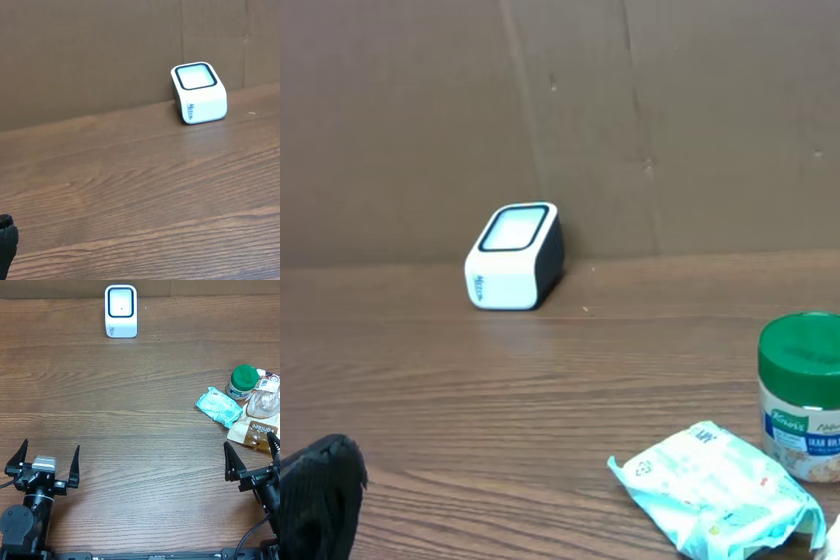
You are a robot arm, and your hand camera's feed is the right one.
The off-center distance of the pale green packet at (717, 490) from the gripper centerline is 5.1 cm right.
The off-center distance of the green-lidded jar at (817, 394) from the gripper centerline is 10.4 cm right.
